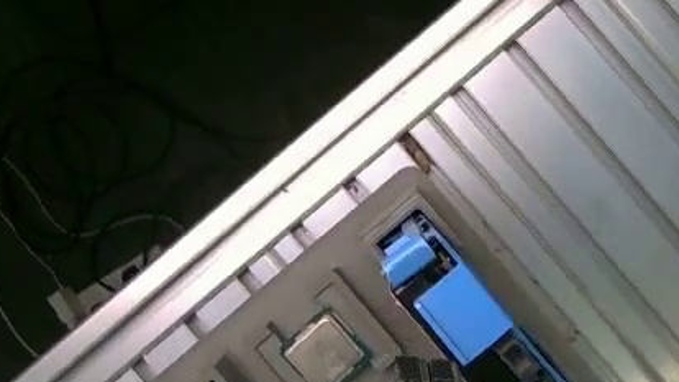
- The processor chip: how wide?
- around 3.4 cm
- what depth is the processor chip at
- around 34.7 cm
